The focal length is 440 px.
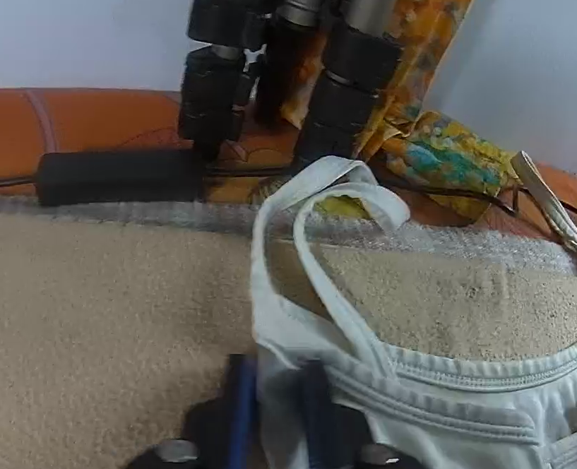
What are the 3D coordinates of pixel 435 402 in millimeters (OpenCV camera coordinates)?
(45, 51, 120)

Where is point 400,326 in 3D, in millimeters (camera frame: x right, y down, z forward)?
(38, 31, 143)

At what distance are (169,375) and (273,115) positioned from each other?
138mm

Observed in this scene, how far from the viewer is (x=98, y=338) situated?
0.11 m

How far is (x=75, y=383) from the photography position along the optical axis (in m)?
0.10

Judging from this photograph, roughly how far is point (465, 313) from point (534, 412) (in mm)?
47

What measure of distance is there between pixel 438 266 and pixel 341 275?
0.151 ft

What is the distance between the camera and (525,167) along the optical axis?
24.7 cm

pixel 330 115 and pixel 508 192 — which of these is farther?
pixel 508 192

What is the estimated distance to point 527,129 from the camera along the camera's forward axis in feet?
0.83

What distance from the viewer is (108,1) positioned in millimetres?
172

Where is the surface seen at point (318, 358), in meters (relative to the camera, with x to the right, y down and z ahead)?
(0.009, 0.036, 0.121)

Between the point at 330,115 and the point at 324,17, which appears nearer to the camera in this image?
the point at 324,17

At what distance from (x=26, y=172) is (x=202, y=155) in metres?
0.07

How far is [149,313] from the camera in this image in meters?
0.12

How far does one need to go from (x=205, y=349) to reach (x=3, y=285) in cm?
6.8

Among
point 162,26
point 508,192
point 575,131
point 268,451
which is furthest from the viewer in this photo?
point 575,131

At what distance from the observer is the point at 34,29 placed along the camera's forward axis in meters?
0.17

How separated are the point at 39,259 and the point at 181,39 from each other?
5.09 inches

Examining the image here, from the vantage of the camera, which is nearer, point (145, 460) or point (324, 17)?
point (145, 460)

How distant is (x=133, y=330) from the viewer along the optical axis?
11.8 cm

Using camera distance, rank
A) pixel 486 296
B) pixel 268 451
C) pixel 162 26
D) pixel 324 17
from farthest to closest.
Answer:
pixel 162 26 → pixel 486 296 → pixel 324 17 → pixel 268 451

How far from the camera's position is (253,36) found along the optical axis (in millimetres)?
144
